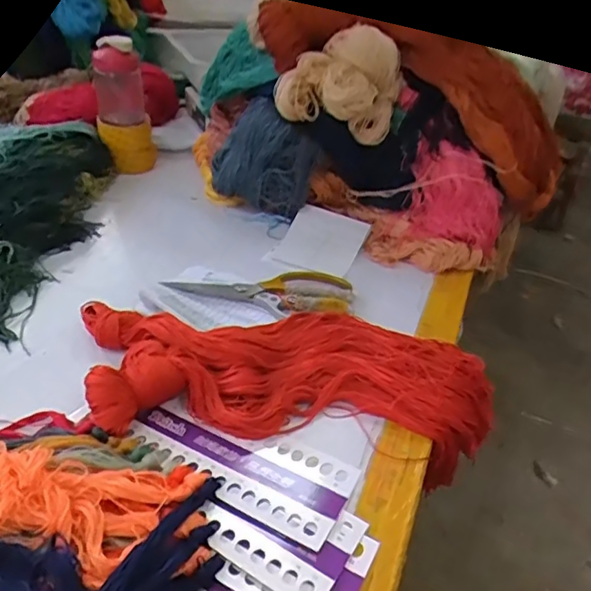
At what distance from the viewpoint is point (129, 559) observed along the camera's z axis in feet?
1.16

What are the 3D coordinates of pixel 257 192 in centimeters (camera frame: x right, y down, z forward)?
(-5.5, -14.8, 78.6)

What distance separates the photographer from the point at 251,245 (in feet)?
2.53

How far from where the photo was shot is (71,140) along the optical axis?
2.802 feet

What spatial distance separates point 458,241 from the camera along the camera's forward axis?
0.76 meters

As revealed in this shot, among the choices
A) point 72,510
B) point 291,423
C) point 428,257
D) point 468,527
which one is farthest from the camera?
point 468,527

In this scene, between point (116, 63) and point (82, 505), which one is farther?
point (116, 63)

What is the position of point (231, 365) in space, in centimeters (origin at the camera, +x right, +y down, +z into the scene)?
(-6.0, 6.5, 50.5)

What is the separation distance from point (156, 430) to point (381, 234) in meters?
0.45

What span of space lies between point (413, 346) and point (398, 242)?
26.2 cm

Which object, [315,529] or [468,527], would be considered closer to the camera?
[315,529]

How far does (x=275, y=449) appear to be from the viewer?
18.44 inches

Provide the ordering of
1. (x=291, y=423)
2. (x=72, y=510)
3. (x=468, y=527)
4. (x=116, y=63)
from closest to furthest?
(x=72, y=510) → (x=291, y=423) → (x=116, y=63) → (x=468, y=527)

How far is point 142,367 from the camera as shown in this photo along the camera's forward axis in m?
0.47

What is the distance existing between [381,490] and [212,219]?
0.50 meters

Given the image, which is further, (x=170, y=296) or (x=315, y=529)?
(x=170, y=296)

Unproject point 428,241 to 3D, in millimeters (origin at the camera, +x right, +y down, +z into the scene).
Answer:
(183, -75, 753)

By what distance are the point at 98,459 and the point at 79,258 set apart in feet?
1.18

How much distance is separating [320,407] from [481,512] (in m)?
0.86

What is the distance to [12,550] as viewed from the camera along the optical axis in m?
0.35

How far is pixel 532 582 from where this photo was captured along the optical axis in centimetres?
107.6

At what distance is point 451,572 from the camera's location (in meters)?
1.06

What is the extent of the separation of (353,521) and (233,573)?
99mm
